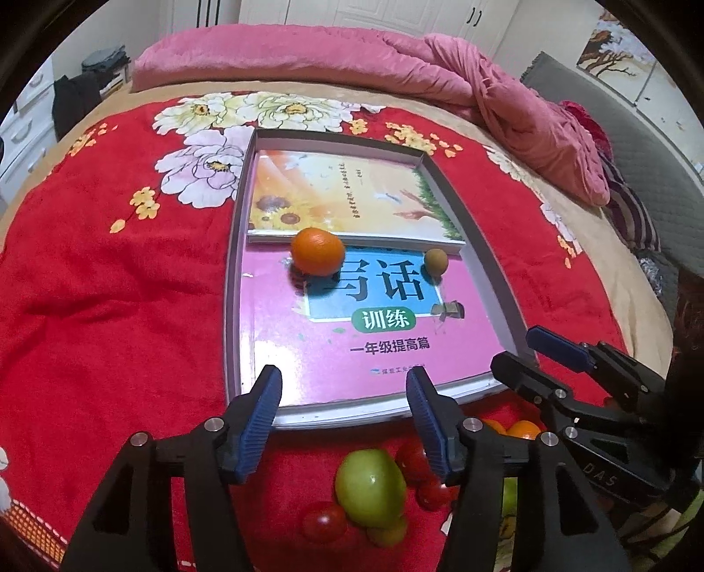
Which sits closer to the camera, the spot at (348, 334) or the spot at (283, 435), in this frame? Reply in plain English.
It's the spot at (283, 435).

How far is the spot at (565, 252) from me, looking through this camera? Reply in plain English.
The depth is 0.326 m.

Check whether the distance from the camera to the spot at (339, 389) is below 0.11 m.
no

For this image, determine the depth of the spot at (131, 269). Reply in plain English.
Roughly 0.168 m from the viewpoint.

